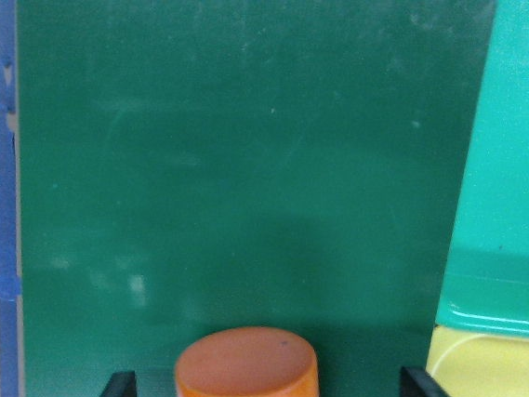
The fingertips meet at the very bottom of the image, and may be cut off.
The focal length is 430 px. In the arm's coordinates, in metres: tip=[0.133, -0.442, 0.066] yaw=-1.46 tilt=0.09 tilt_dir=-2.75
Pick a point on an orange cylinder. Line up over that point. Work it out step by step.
Orange cylinder: pixel (246, 380)
Where the gripper would land: (266, 381)
Offset right in the image: about -0.008 m
Offset up in the image: about 0.016 m
Image right, in the arm's axes = (cos(yaw), sin(yaw)) = (cos(-1.46), sin(-1.46)) = (0.111, -0.994)
Image up, in the arm's axes = (-sin(yaw), cos(yaw)) = (0.994, 0.111)
Move = offset right * image right + offset up * image up = -0.008 * (0.111, -0.994) + 0.016 * (0.994, 0.111) = (0.015, 0.010) m
Target = tip + move = (0.133, -0.442) + (0.015, 0.010) = (0.148, -0.432) m
Length of the move = sqrt(0.015^2 + 0.010^2) = 0.018 m
Already lined up (within 0.02 m)? 0.018 < 0.02, so yes
